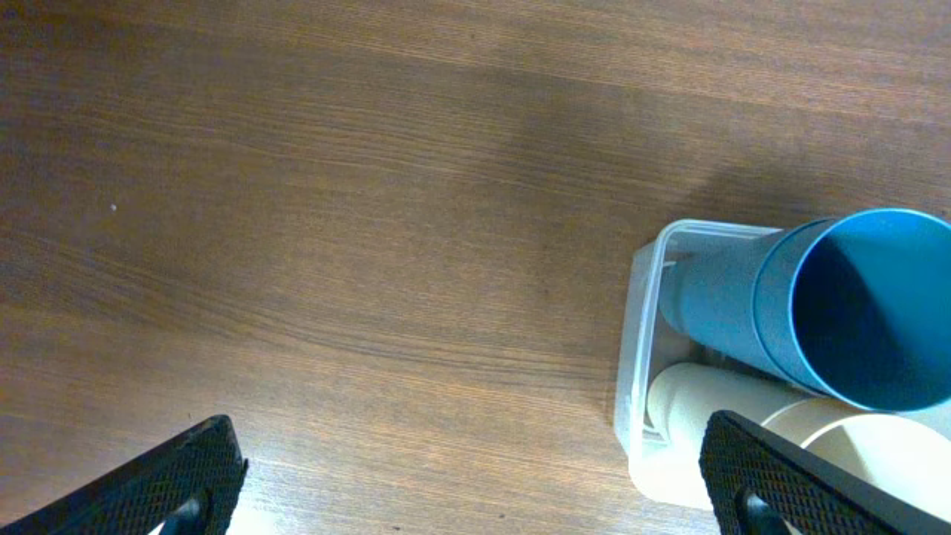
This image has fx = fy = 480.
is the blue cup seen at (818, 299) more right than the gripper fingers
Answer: Yes
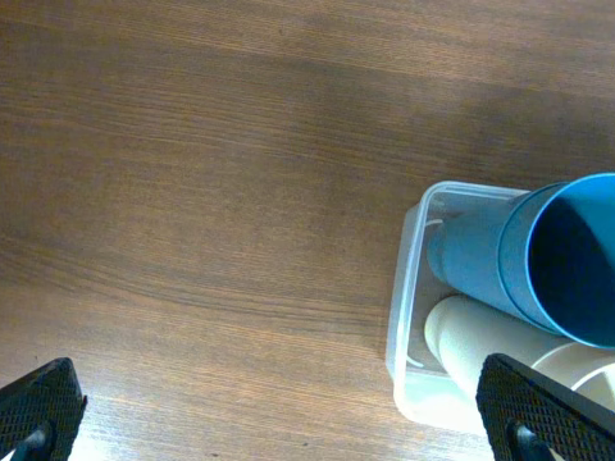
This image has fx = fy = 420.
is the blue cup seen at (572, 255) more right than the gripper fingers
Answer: Yes
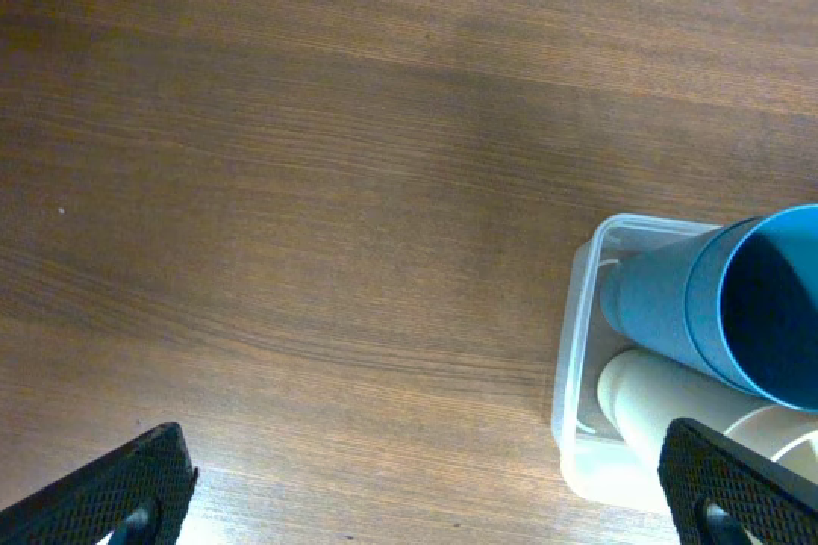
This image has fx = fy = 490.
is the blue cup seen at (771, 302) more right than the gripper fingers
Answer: Yes
